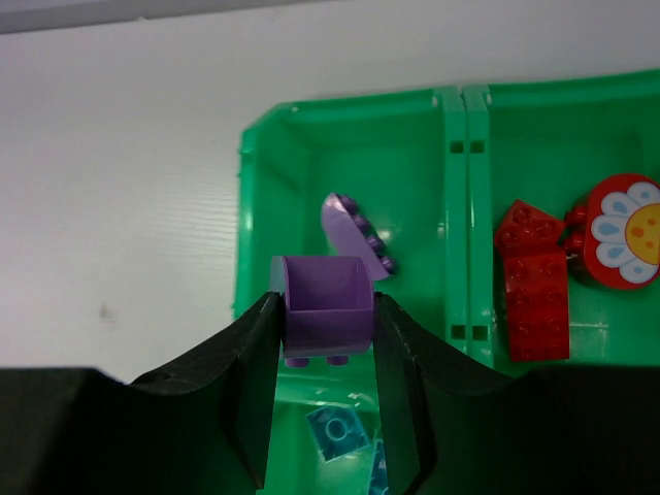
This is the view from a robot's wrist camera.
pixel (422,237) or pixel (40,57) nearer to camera pixel (422,237)
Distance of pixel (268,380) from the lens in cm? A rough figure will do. ~12 centimetres
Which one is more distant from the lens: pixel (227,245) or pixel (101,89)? pixel (101,89)
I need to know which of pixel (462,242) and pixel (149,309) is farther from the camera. pixel (149,309)
